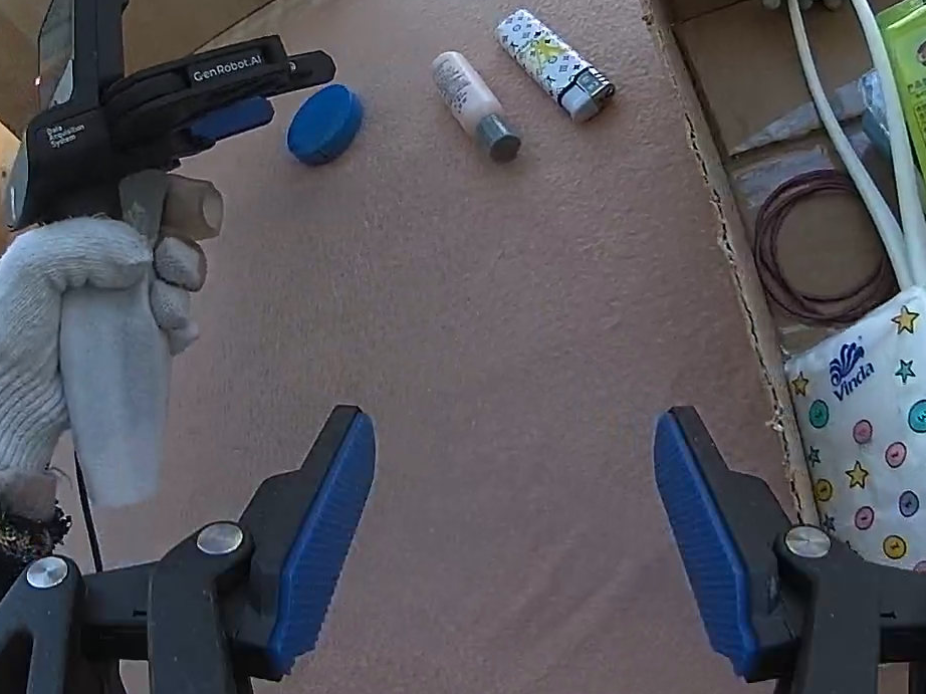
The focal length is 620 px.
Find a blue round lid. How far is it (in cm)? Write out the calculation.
Location: (326, 122)
Endpoints: (300, 161), (348, 89)
Size in the image = sqrt((348 - 300)**2 + (161 - 89)**2) = 87 px
True size ~ 5.0 cm
Distance = focal length * true size / size in the image = 620 * 5.0 / 87 = 35.6 cm
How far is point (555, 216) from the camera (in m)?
0.26
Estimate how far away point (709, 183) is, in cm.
15.8
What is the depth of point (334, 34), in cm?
40.1
